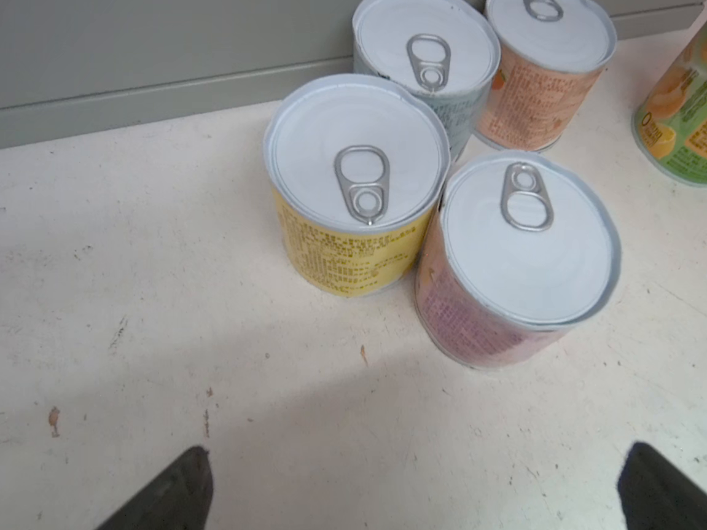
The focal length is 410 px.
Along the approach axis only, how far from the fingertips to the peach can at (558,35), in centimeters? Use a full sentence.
The peach can at (558,35) lies ahead of the gripper tips, along the gripper axis, by 18.4 centimeters.
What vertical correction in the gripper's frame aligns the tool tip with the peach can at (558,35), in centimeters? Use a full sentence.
The TCP, moving up or down in the tool frame to center on the peach can at (558,35), needs to go 7.9 centimeters up.
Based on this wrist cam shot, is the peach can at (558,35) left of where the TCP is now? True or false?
false
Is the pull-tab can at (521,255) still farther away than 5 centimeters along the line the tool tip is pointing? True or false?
true
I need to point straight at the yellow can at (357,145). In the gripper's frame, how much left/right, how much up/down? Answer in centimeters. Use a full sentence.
The in-plane displacement from the gripper axis to the yellow can at (357,145) amounts to 2.0 centimeters to the left and 4.4 centimeters up.
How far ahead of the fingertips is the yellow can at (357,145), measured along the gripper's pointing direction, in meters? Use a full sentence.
The fingertips would come level with the yellow can at (357,145) after a forward move of 0.105 meters.
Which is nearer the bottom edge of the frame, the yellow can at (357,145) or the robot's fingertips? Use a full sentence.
The robot's fingertips are nearer the bottom of the frame than the yellow can at (357,145).
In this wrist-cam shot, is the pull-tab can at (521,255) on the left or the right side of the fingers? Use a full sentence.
The lateral correction needed for the pull-tab can at (521,255) is to the right.
